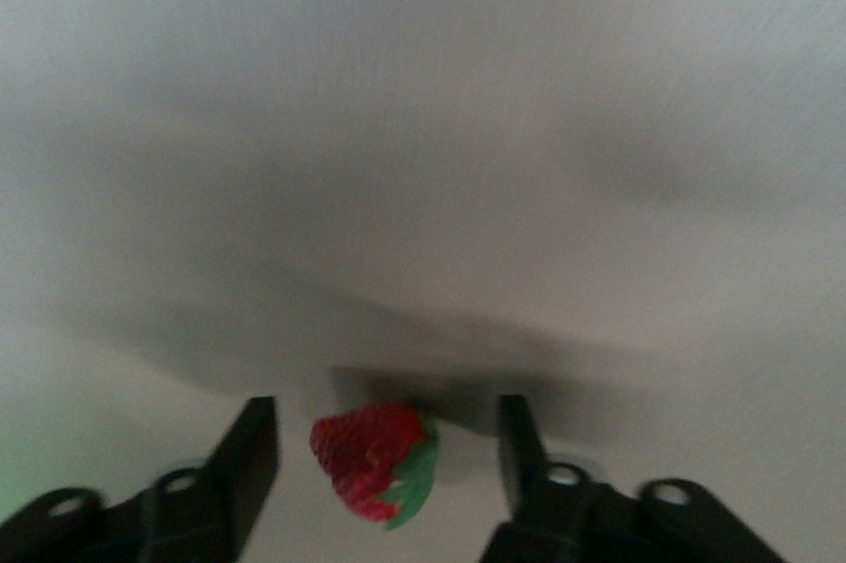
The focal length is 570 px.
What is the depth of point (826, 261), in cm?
12.5
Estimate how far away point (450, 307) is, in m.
0.155
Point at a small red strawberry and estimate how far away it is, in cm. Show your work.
Position in the image: (377, 452)
Opposite edges: (364, 408), (398, 525)
Size in the image = sqrt((398 - 364)**2 + (525 - 408)**2) = 122 px
Actual size ~ 3.2 cm
Depth = focal length * actual size / size in the image = 570 * 3.2 / 122 = 15.0 cm
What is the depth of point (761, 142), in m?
0.120
